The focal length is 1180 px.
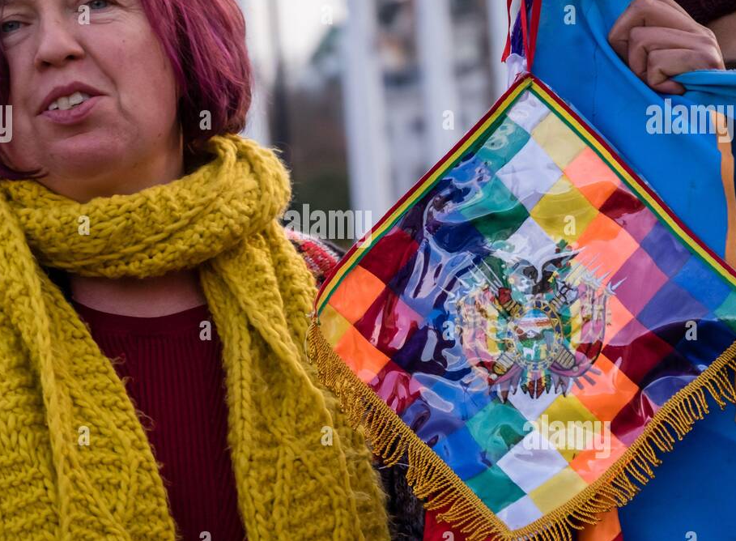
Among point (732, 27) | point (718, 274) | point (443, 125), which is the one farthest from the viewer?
point (443, 125)

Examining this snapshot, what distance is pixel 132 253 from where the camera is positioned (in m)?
2.16

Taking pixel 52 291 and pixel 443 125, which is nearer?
pixel 52 291

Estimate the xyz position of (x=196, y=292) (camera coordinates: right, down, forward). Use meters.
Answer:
(-0.34, 0.04, 2.33)

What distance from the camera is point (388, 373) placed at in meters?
2.02

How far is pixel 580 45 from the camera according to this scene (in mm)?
2184

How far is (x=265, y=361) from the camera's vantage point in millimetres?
2277

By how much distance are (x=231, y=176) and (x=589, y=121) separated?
0.69 meters

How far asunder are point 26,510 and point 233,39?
3.46 feet

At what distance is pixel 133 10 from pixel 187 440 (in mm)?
818

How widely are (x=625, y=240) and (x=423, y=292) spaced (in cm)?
35

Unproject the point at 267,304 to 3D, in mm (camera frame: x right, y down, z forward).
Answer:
(-194, 66, 2280)

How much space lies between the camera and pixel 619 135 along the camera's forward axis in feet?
7.03

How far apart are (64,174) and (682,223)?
1122 millimetres

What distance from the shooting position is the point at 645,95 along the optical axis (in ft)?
6.95

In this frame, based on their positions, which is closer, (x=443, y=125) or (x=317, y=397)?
(x=317, y=397)

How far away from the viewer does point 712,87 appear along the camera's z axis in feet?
6.85

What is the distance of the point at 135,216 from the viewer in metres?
2.16

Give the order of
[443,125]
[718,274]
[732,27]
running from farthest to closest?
[443,125], [732,27], [718,274]

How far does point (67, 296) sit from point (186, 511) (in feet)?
1.56

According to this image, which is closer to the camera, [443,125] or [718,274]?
[718,274]

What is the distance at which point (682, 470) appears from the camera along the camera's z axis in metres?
2.03

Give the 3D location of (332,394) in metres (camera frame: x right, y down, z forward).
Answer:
(-0.07, 0.24, 2.28)
